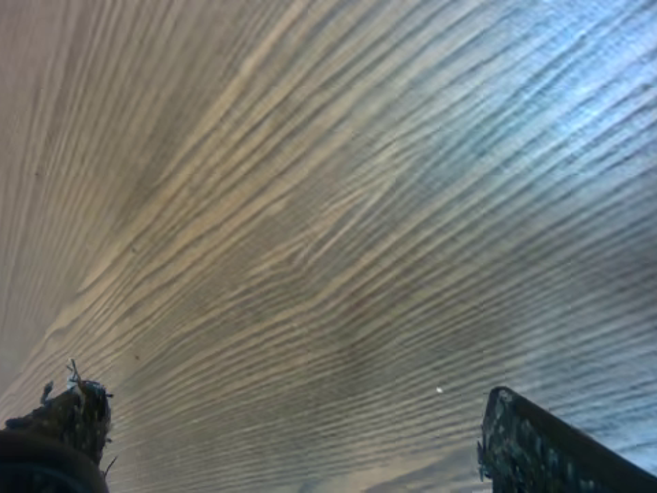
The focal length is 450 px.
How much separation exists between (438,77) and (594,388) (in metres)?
0.10

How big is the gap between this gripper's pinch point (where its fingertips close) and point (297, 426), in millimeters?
119

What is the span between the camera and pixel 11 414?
18.92 inches

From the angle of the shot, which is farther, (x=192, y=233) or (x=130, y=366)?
(x=130, y=366)

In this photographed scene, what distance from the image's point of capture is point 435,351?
0.15 meters

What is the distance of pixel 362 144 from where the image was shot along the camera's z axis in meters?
0.15

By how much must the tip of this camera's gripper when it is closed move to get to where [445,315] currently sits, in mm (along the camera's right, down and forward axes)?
(44, -12, 53)

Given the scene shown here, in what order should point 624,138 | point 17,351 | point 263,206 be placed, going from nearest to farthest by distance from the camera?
1. point 624,138
2. point 263,206
3. point 17,351

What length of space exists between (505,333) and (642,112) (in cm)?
6.8

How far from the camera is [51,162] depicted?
289mm

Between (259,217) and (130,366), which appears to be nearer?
(259,217)

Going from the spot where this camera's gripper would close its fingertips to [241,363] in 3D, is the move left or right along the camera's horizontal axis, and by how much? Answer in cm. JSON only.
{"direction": "left", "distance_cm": 3.7}

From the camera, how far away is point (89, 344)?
315 millimetres

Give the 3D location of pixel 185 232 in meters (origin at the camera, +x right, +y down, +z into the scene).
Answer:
(-0.072, -0.007, 0.219)

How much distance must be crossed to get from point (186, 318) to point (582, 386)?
0.18 m

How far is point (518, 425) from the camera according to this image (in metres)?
0.08

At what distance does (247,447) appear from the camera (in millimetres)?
230

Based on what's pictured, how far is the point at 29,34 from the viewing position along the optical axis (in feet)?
0.88

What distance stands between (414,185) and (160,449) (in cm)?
25.0

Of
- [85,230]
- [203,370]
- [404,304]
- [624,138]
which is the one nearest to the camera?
[624,138]

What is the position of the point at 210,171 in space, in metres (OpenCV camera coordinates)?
(-0.054, -0.034, 0.199)

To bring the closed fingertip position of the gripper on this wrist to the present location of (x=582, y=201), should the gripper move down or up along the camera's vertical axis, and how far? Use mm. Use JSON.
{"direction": "up", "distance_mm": 46}

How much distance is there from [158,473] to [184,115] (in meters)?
0.24

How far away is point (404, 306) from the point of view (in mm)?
156

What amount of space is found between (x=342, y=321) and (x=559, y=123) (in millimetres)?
99

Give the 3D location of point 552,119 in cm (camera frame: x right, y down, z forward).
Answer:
(5.8, -3.3, 11.8)

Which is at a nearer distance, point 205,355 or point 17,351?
point 205,355
